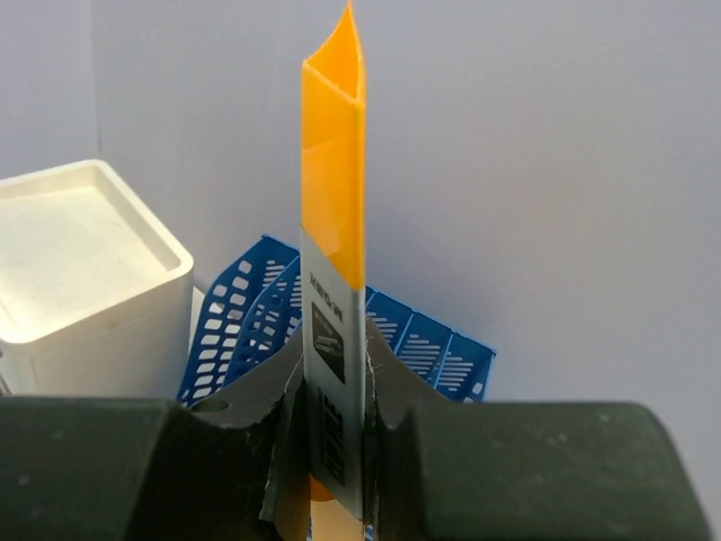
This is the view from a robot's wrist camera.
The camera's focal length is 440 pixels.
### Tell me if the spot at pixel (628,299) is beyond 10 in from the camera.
Yes.

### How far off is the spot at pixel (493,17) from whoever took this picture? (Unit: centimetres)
Approximately 42.3 cm.

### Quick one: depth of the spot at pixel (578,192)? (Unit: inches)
17.4 in.

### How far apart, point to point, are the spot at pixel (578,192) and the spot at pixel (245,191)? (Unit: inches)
About 18.8 in, straight-line.

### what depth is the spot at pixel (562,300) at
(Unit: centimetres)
Its depth is about 48.6 cm.

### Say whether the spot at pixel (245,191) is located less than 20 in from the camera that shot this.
No.

